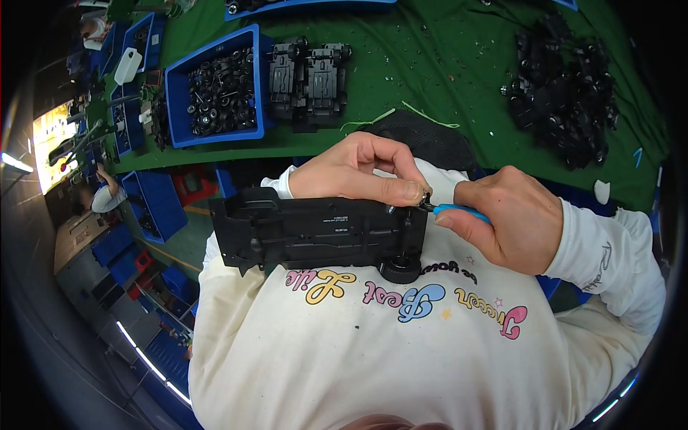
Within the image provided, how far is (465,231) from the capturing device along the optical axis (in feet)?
0.470

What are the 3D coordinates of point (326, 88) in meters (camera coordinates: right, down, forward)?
(-0.034, -0.301, 0.491)

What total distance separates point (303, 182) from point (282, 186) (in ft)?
0.082

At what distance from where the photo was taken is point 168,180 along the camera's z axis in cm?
145.4

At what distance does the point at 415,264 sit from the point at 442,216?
0.221ft

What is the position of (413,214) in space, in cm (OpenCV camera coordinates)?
(6.4, 0.4, 18.4)

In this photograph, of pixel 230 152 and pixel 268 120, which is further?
pixel 230 152

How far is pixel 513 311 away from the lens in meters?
0.158

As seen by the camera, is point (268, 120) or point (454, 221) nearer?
point (454, 221)

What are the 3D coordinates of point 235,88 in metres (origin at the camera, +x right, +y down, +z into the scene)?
(-0.321, -0.377, 0.552)

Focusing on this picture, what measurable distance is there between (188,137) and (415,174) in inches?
35.46

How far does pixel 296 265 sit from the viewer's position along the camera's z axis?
196 millimetres

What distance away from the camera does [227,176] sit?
1.110m

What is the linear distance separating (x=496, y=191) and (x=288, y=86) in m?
0.518

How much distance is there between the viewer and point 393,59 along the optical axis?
452 millimetres

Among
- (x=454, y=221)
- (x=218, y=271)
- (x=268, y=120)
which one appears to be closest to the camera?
(x=454, y=221)

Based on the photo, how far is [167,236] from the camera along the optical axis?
1.404 meters

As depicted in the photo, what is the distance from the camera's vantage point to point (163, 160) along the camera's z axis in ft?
3.021

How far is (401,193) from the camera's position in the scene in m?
0.161

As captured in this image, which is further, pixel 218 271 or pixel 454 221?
pixel 218 271

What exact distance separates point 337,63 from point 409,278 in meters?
0.499

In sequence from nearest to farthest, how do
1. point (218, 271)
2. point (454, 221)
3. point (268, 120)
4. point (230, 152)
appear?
point (454, 221) < point (218, 271) < point (268, 120) < point (230, 152)

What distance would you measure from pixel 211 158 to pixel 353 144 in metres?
0.847
